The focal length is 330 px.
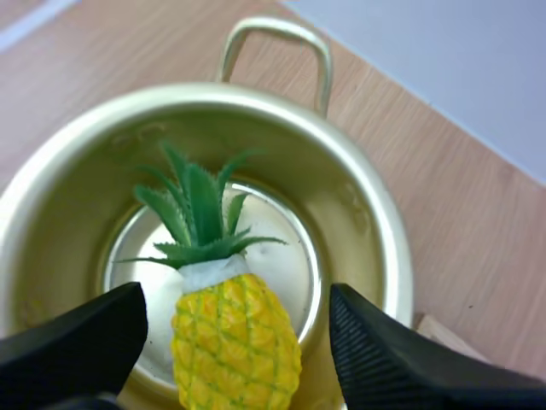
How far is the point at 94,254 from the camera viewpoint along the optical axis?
17.2 cm

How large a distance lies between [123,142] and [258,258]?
9.8cm

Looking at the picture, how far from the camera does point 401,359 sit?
0.214 feet

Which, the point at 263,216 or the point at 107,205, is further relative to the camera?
the point at 263,216

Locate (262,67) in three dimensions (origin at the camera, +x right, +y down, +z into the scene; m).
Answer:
(-0.010, -0.105, 0.249)

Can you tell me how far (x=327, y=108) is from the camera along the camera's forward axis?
24.0 cm

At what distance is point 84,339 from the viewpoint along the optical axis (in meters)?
0.080

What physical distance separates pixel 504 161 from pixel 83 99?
31.0 cm

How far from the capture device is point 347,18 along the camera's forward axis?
24.7 cm

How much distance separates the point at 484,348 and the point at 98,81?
308 millimetres

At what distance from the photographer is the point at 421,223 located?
228mm

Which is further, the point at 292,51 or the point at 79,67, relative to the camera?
the point at 292,51

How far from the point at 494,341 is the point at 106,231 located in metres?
0.243

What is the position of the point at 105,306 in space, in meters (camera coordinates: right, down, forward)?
(-0.047, 0.027, 0.090)

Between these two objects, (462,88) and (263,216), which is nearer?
(263,216)

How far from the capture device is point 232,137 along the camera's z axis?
169 millimetres

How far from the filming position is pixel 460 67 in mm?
235

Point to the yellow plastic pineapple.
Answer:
[235, 342]
